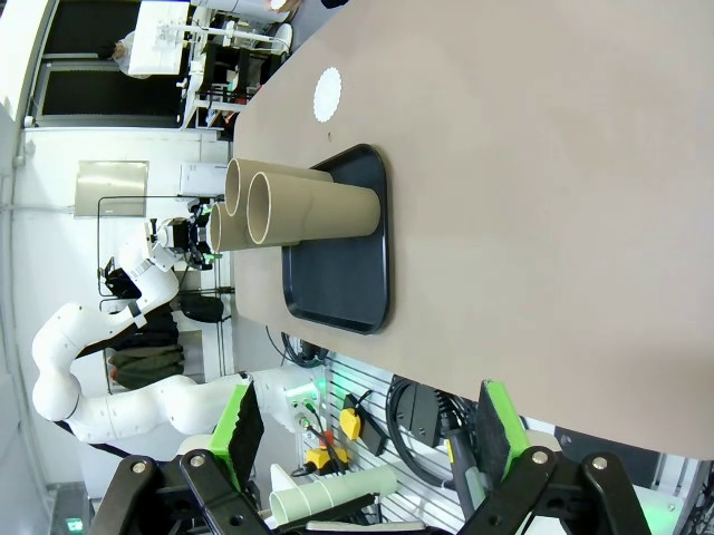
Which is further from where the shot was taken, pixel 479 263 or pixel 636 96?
pixel 479 263

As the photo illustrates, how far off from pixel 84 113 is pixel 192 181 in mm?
1496

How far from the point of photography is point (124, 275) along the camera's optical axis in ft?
11.225

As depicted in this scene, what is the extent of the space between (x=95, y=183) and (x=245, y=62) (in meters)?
2.115

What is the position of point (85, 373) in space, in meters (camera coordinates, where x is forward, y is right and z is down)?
(3.473, -2.875, 1.014)

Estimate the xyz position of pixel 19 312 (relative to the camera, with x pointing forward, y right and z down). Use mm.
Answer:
(3073, -3485, 358)

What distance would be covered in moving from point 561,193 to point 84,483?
5.190m

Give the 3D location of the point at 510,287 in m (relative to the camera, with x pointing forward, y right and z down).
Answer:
(0.362, 0.144, 0.009)

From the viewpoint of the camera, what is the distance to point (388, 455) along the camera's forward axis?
2.587 feet

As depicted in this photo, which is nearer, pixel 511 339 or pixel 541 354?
pixel 541 354

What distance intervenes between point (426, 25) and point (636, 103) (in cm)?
29.2

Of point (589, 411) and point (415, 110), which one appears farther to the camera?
point (415, 110)

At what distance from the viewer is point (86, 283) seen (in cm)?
345.3

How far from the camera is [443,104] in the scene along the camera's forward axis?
1.372ft

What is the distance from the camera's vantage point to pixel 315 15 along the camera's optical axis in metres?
2.469

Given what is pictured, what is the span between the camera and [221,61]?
278.6cm

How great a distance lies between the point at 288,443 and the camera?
10.406ft

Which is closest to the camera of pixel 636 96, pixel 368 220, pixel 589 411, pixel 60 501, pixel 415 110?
pixel 636 96

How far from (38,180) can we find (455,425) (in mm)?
4384

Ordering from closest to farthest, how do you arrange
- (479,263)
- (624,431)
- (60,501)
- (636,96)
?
(636,96) < (624,431) < (479,263) < (60,501)

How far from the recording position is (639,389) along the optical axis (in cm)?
25.1

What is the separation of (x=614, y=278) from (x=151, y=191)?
4.260 m

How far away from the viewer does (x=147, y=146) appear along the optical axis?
3.648m
